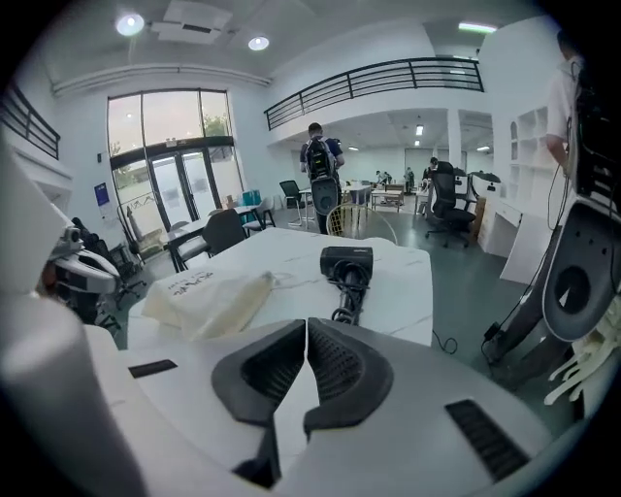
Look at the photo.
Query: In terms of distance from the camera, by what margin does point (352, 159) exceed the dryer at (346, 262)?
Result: about 5.14 metres
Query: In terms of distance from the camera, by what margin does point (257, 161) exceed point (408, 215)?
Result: about 1.52 metres
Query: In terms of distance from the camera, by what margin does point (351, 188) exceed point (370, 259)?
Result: about 1.86 metres
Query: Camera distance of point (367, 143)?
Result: about 4.63 metres
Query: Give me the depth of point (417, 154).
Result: about 4.30 metres
